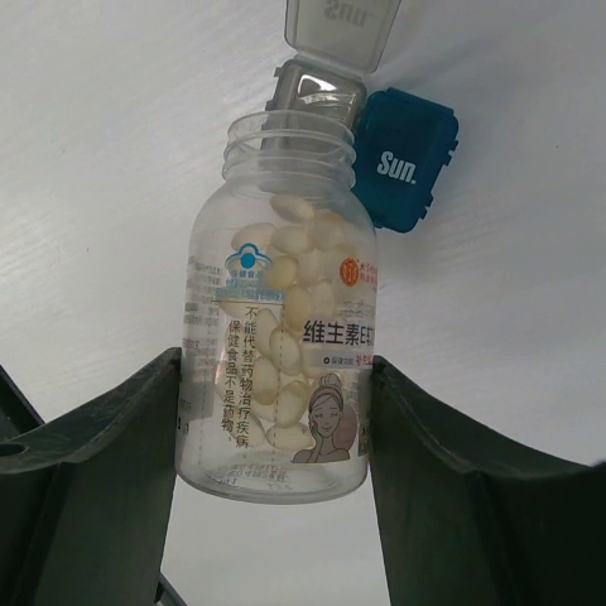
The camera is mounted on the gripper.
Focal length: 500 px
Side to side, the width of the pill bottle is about 46 millimetres.
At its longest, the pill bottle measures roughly 92 millimetres.
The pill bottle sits 110 millimetres from the camera.
